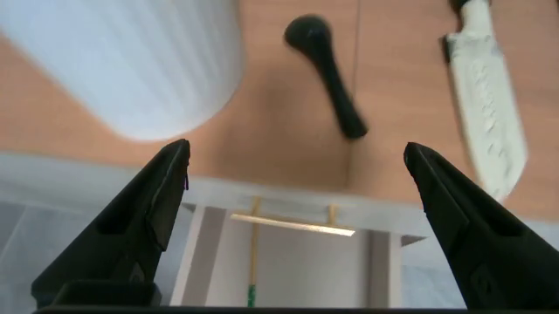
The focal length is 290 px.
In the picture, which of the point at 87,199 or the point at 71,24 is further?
the point at 87,199

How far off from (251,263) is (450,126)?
0.468 metres

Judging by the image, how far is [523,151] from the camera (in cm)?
23.3

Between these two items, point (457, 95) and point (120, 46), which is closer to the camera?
point (120, 46)

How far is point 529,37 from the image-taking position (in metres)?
0.296

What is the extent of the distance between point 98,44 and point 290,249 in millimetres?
529

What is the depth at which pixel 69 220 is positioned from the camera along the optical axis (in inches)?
40.37

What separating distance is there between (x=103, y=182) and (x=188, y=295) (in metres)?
0.222

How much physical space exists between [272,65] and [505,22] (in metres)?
0.260

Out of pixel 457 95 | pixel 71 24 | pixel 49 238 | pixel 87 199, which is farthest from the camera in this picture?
pixel 49 238

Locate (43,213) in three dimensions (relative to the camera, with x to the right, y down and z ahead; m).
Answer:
(-0.867, 0.211, 1.041)

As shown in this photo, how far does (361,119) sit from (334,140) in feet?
0.099

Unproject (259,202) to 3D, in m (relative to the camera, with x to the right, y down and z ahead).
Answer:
(-0.024, 0.061, 0.372)

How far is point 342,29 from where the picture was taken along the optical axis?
12.20 inches

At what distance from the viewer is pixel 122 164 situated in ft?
0.820

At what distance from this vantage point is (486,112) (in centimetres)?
24.4

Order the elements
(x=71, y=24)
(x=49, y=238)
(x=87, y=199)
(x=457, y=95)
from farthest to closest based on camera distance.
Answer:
1. (x=49, y=238)
2. (x=87, y=199)
3. (x=457, y=95)
4. (x=71, y=24)

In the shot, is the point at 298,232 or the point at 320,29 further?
the point at 298,232

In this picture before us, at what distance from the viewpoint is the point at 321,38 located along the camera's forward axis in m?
0.272

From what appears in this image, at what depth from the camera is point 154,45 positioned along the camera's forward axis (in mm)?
165

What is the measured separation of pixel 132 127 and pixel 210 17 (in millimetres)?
105

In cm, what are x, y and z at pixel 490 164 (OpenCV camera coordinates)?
(16.9, 0.7, 22.6)

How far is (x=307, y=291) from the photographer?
56.5cm
